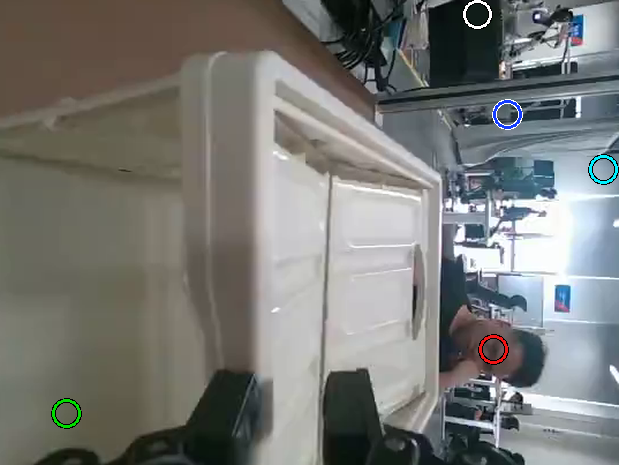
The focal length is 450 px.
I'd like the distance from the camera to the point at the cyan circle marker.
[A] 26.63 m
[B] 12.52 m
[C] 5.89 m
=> C
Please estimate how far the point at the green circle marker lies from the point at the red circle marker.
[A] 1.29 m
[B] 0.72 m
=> A
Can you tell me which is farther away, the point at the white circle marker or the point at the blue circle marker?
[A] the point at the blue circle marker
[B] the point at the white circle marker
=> A
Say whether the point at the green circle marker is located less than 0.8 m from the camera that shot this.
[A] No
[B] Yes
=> B
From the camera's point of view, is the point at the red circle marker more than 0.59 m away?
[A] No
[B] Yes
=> B
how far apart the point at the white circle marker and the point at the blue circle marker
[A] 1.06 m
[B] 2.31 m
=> B
